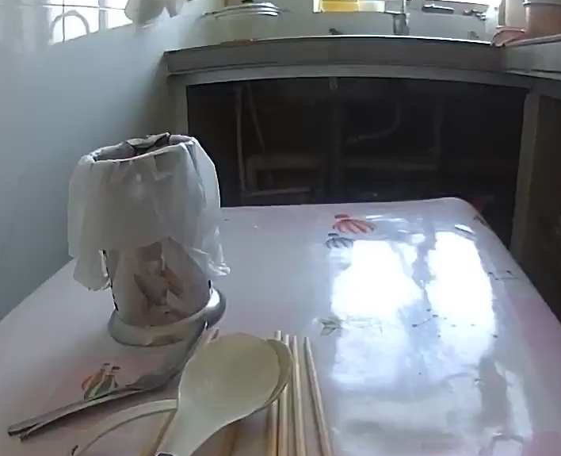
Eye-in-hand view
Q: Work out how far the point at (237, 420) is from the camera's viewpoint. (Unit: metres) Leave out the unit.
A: 0.29
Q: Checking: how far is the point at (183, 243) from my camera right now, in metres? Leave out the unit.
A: 0.39
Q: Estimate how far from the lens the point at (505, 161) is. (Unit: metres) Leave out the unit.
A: 1.58
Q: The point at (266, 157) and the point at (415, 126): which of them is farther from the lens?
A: point at (266, 157)
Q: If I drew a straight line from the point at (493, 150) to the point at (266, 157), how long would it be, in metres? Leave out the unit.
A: 0.85
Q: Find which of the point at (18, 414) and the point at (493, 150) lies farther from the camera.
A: point at (493, 150)
